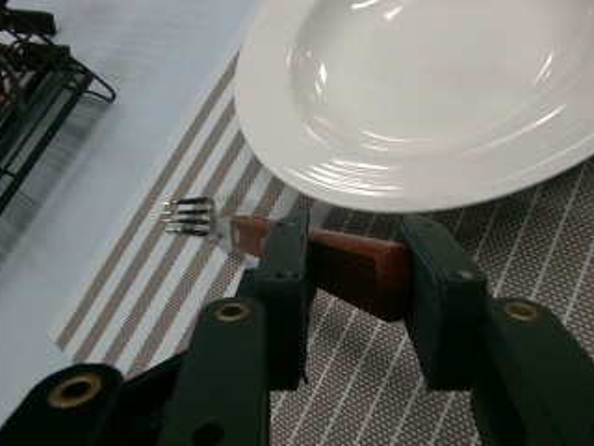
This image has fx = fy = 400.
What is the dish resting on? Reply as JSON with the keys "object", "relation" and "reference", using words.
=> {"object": "plate", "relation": "on", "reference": "striped placemat"}
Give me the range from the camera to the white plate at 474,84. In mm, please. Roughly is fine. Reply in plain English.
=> Roughly 192 mm.
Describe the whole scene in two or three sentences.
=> A dark two-fingered gripper is positioned around the wooden handle of a fork. A shiny white plate rests on a striped placemat on a pale surface. Part of a dark wire rack shows at the upper left.
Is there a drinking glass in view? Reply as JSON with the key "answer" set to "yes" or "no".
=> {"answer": "no"}
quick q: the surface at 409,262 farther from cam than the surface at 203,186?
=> No
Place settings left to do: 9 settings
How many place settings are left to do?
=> There are 9 settings left to do.
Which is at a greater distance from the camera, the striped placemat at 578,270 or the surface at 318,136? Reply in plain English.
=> Probably the surface at 318,136.
